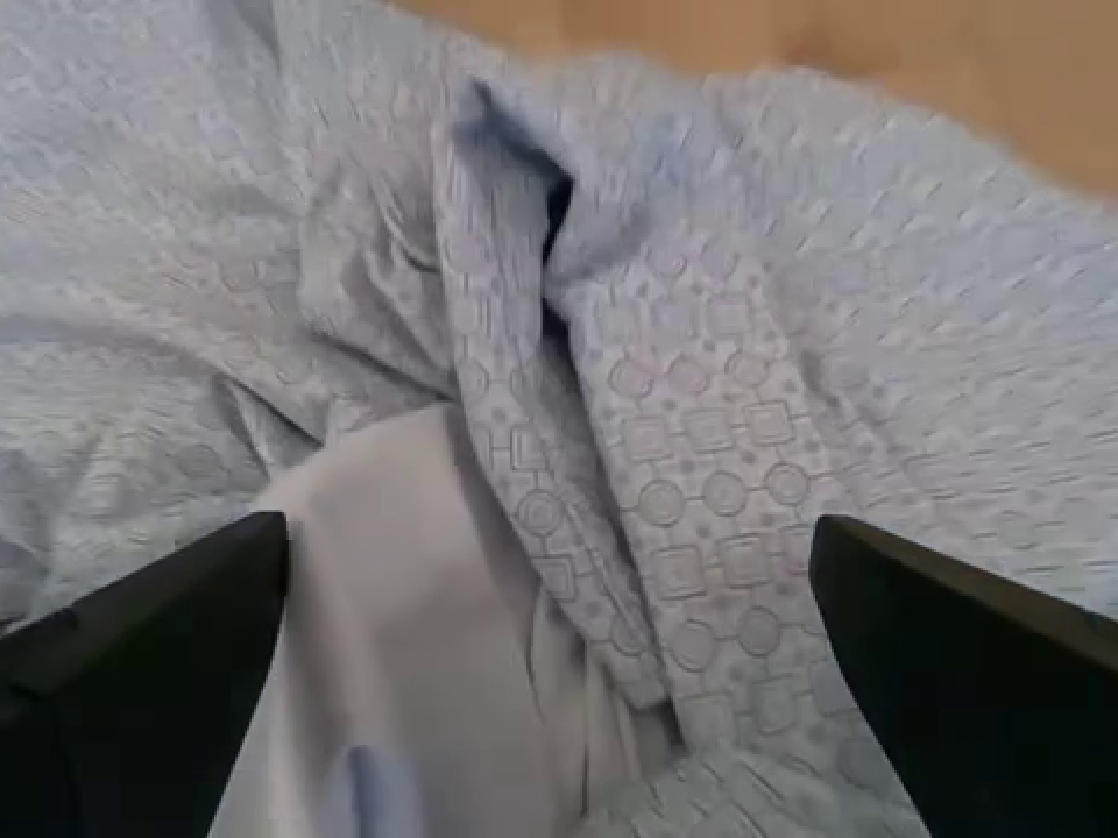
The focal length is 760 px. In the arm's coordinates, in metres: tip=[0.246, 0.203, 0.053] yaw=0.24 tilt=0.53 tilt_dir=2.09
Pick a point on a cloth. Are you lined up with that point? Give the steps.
Cloth: pixel (262, 222)
Where the gripper would land: (568, 546)
Error right in the image ≈ -0.070 m
Error up in the image ≈ 0.073 m
Image right, in the arm's axes = (cos(yaw), sin(yaw)) = (cos(0.24), sin(0.24)) = (0.971, 0.238)
Image up, in the arm's axes = (-sin(yaw), cos(yaw)) = (-0.238, 0.971)
Move = error right × image right + error up × image up = -0.070 × (0.971, 0.238) + 0.073 × (-0.238, 0.971) = (-0.085, 0.054) m
New position = tip + move = (0.246, 0.203) + (-0.085, 0.054) = (0.161, 0.257) m
Length of the move = √((-0.085)² + 0.054²) = 0.101 m
Lined up (within 0.02 m)? 0.101 ≥ 0.02, so no
